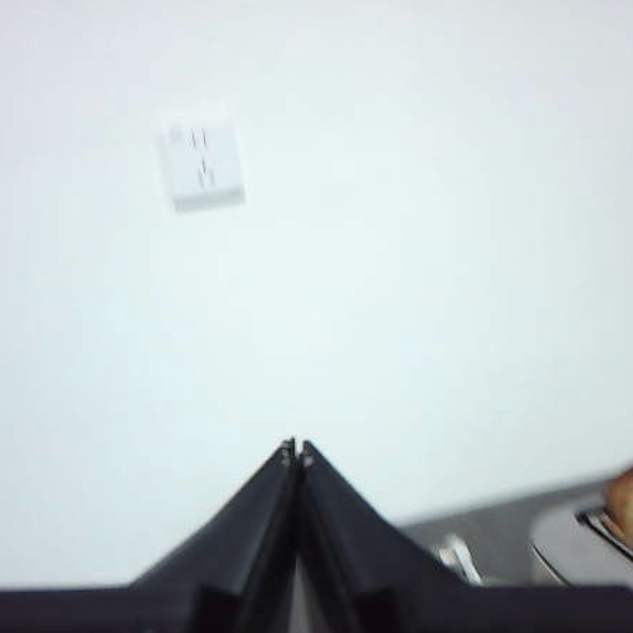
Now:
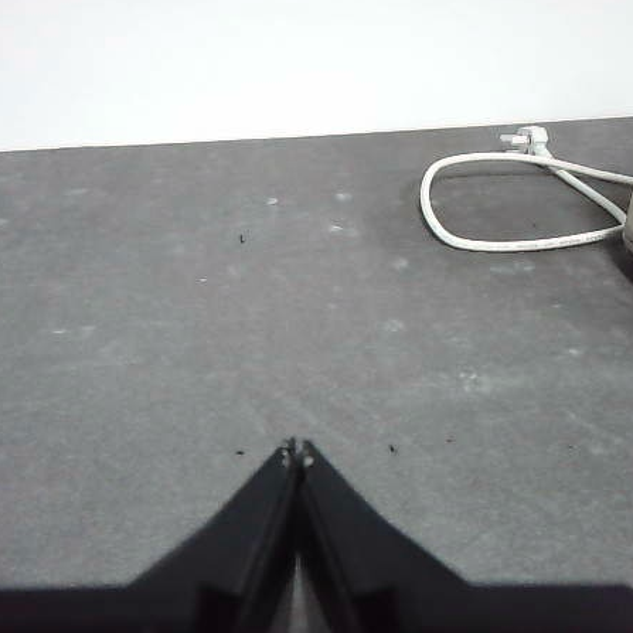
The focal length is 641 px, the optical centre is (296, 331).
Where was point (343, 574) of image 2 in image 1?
on the gripper
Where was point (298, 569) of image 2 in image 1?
on the gripper
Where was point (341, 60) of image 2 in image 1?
hidden
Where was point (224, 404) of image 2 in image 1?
out of view
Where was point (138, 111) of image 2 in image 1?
[119, 561]
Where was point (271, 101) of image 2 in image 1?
hidden
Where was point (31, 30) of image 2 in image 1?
[27, 517]
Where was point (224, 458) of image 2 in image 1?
out of view
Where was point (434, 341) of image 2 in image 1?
out of view
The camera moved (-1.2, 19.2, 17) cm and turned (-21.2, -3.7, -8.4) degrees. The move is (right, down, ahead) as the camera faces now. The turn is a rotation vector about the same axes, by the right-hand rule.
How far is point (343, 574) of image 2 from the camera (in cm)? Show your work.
Match in image 1: it moves with the camera, so can't triangulate
Depth by eye ~ 8.1 cm
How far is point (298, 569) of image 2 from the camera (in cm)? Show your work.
Match in image 1: it moves with the camera, so can't triangulate
Depth by eye ~ 12.2 cm
